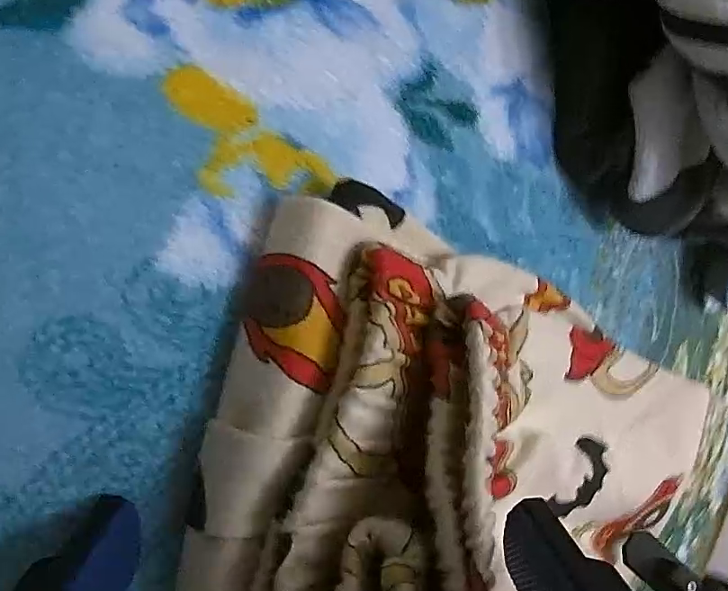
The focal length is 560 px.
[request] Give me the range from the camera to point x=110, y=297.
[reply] It's roughly 116 mm from the lens.
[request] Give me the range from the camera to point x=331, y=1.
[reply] It's roughly 143 mm from the lens.
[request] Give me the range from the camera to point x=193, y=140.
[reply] It's roughly 124 mm from the lens.
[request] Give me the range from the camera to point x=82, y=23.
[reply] It's roughly 102 mm from the lens.
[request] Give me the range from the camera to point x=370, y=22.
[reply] It's roughly 152 mm from the lens.
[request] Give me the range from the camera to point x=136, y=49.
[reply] It's roughly 111 mm from the lens.
